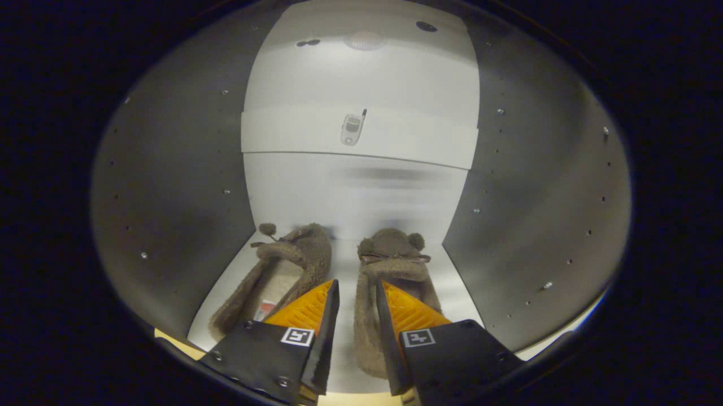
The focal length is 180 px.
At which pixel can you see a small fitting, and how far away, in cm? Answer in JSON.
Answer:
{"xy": [352, 128], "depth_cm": 21.6}

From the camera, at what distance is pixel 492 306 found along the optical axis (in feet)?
0.484

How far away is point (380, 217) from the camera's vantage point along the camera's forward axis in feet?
0.925

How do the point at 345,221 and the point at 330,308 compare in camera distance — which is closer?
the point at 330,308

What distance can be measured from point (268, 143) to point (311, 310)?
9.53 inches

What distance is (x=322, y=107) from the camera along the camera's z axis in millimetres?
200

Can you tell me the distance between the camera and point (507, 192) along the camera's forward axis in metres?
0.161

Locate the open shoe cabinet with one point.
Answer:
[169, 186]

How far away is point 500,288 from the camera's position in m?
0.146

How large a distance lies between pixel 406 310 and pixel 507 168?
194mm

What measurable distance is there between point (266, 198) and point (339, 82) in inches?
8.84

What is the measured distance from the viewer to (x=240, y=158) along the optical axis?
8.75 inches

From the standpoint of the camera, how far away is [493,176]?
0.609 ft

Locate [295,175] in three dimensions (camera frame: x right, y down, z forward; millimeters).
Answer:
(-101, -57, 246)

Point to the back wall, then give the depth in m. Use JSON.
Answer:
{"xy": [355, 192], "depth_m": 0.260}

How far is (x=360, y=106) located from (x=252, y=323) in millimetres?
262

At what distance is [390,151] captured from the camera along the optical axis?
0.231m

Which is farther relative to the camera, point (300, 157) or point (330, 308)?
point (300, 157)

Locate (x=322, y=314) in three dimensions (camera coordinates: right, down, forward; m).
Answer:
(-0.025, 0.069, 0.089)

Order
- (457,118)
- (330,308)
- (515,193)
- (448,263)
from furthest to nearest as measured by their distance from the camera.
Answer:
1. (448,263)
2. (457,118)
3. (515,193)
4. (330,308)
